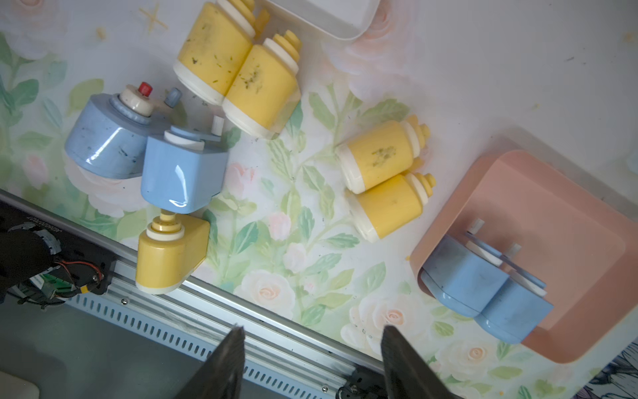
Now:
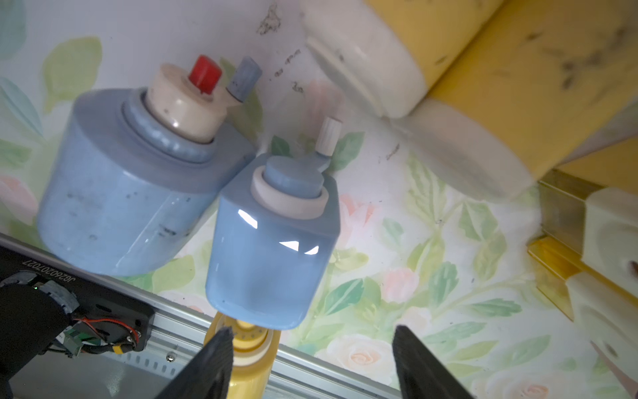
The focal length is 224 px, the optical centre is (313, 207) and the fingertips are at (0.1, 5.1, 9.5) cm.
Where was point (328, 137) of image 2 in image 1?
[216, 124]
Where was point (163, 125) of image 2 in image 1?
[126, 106]
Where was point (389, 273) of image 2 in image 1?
[272, 216]
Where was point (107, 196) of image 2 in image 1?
[98, 128]
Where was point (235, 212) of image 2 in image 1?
[152, 141]
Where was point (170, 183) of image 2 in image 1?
[125, 126]
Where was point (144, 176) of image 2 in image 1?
[112, 119]
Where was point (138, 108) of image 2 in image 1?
[113, 95]
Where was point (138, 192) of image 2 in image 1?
[111, 127]
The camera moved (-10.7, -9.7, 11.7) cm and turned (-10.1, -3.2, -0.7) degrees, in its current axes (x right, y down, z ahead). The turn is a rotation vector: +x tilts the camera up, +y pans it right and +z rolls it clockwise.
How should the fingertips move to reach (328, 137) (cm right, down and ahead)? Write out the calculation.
Same point in image 1: (216, 124)
Lens distortion: small
Corrected for the turn = (216, 124) rotated by (10.1, 3.2, 0.7) degrees = (224, 77)
Disparity in x = 224 - 328 = -104 px
Pixels from centre = 224 - 313 = -89 px
Depth = (focal length * move right - pixels from centre * move ahead) / disparity = (224 * (-10.7) - (-89) * 11.7) / (-104) = (-2396.8 - (-1041.3)) / (-104) = -1355.5 / (-104) = 13.0 cm
Right of the camera ~ 0.9 cm
Down from the camera ~ -3.8 cm
Offset = (right, down, depth) - fingertips = (0.9, -3.8, 13.0) - (0.1, 5.1, 9.5) = (0.8, -8.9, 3.5) cm
Between the fingers? no
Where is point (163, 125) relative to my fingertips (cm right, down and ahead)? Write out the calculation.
Same point in image 1: (126, 106)
Lens distortion: small, but non-square pixels can throw off triangulation
Depth ~ 8.3 cm
Right of the camera ~ -5.6 cm
Down from the camera ~ -2.9 cm
Offset = (right, down, depth) - fingertips = (-5.6, -2.9, 8.3) - (0.1, 5.1, 9.5) = (-5.7, -8.0, -1.2) cm
Between the fingers? no
